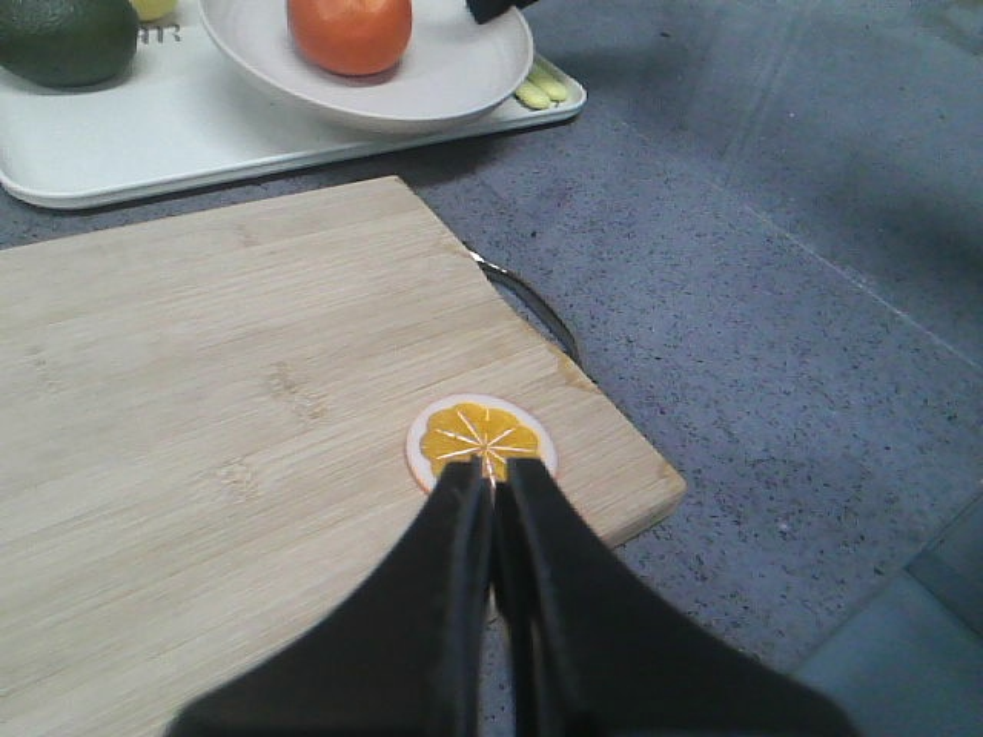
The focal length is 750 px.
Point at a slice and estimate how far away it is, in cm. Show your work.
Position in the image: (466, 426)
Edge pixels: (408, 446), (545, 430)
Apparent size = sqrt((545 - 408)^2 + (446 - 430)^2) = 138 px
Physical size: about 5.6 cm
Depth = focal length * physical size / apparent size = 750 * 5.6 / 138 = 30.4 cm
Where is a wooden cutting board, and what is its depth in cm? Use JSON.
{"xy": [220, 375], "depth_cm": 30.2}
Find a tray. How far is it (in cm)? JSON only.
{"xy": [186, 123], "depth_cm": 45.1}
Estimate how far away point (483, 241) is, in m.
0.420
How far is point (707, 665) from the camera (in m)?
0.065
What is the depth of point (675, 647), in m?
0.068
